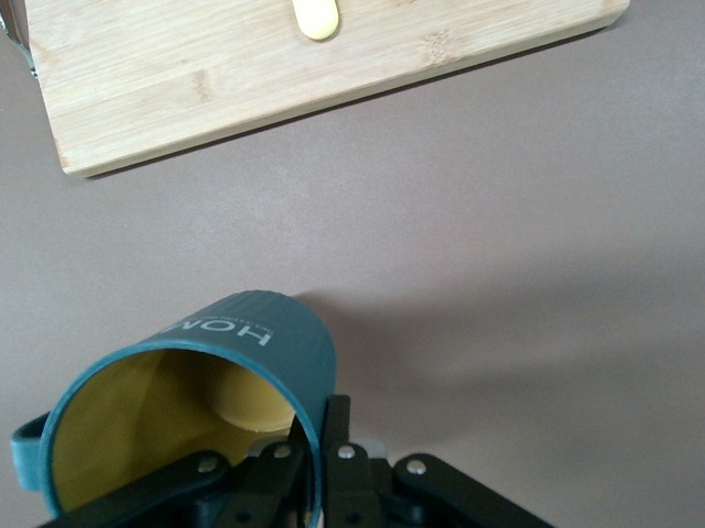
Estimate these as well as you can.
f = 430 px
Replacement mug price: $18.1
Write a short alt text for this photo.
Gripper holding a tilted blue mug near a wooden board
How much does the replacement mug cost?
The replacement mug costs $18.1.
Quick one: the spot at <413, 463> or the spot at <347, 337>, which is farther out from the camera?
The spot at <347, 337>
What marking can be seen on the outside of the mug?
There is white lettering printed on the outside of the mug.
Give the depth of the spot at <565, 69> relative to the camera. Answer in inches.
About 9.4 inches
How long would a straight line from the spot at <125, 470> to the spot at <230, 216> be? Answer in inches.
About 6.0 inches
Which is nearest the camera out of the cup at <187, 408> and the spot at <422, 70>?
The cup at <187, 408>
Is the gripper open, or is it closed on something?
The gripper is closed on the wall of the mug.
